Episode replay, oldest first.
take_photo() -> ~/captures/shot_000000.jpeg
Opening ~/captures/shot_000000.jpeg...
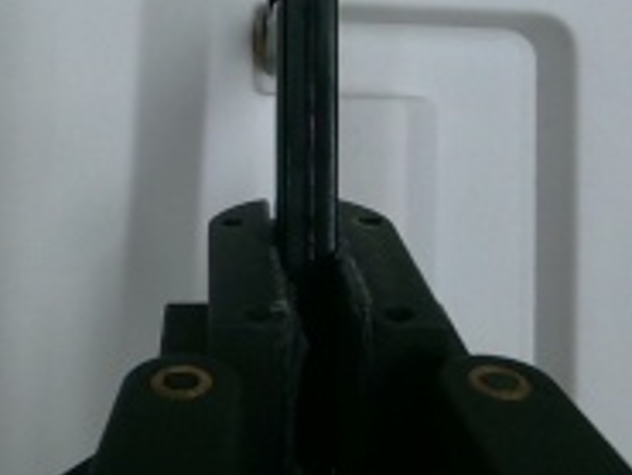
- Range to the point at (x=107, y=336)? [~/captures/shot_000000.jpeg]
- The depth is 26.0 centimetres.
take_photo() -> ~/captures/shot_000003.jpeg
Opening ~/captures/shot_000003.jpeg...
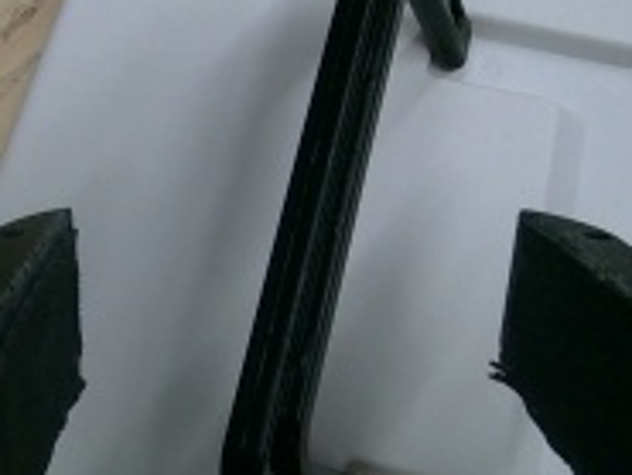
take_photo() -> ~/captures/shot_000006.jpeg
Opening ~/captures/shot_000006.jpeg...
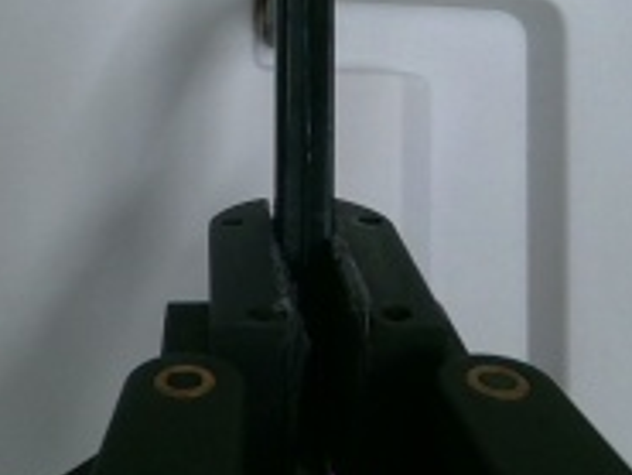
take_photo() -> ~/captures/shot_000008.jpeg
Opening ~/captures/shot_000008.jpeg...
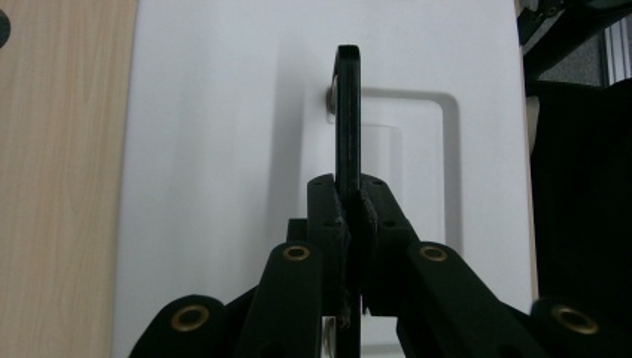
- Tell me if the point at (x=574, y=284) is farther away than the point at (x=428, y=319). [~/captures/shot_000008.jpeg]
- Yes.
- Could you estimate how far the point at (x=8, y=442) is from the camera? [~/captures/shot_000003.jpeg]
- The depth is 7.2 centimetres.
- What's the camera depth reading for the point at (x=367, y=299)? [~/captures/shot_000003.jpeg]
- Roughly 14.8 centimetres from the viewpoint.
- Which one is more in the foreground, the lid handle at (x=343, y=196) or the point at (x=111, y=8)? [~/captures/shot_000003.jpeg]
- The lid handle at (x=343, y=196) is nearer.
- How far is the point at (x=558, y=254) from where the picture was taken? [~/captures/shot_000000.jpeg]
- 29.6 centimetres or so.
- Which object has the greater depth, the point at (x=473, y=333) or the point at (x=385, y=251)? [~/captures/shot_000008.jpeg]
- My answer is the point at (x=385, y=251).
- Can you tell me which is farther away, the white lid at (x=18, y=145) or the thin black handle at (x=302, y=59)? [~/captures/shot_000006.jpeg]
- Probably the white lid.
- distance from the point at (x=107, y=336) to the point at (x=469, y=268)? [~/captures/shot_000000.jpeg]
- Best guess: 13.7 centimetres.
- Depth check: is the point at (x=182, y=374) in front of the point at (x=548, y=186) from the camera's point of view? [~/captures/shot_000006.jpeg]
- Yes.
